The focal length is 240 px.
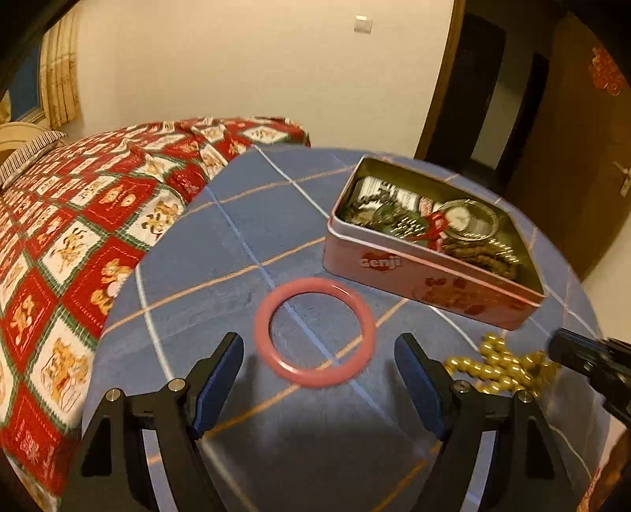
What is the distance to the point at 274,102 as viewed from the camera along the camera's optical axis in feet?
3.729

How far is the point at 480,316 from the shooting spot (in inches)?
6.51

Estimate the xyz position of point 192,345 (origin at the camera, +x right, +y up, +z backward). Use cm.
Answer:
(-7.4, -4.3, -12.5)

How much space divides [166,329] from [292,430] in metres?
0.095

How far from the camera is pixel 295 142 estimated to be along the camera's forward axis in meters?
0.457

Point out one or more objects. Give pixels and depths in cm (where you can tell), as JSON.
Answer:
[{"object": "pink bangle", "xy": [314, 330]}, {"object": "blue checked worktop", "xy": [237, 221], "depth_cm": 20.4}]

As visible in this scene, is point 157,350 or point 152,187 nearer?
point 157,350

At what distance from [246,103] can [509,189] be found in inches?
74.27

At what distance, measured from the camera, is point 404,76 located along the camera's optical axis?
898mm

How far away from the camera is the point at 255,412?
11.1 cm

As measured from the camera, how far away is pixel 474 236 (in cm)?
20.5

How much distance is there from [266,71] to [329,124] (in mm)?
494

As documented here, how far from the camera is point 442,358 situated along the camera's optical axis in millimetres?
145

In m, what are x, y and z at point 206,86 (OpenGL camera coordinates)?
(-0.692, 1.156, -1.064)

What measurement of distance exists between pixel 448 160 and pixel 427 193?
300.9 cm

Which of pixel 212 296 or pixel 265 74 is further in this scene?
pixel 265 74

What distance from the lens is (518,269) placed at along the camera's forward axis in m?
0.185

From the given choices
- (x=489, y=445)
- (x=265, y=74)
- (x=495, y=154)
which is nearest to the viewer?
(x=489, y=445)
